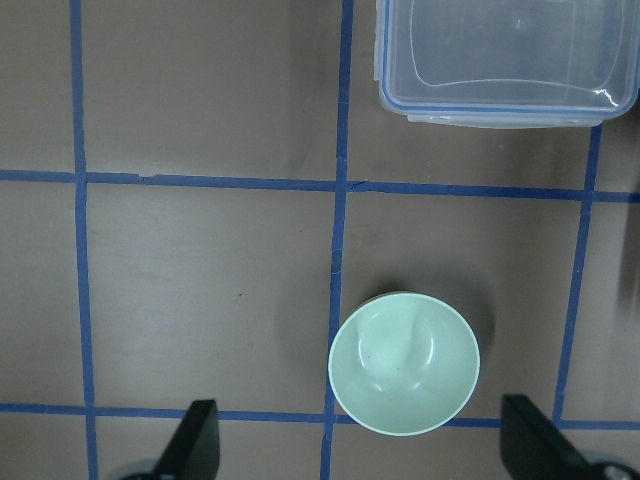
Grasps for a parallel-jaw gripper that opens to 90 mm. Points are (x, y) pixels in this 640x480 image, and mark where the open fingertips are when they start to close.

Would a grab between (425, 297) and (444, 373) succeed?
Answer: No

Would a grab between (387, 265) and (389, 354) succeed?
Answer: Yes

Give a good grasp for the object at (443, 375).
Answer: [[397, 351], [473, 320]]

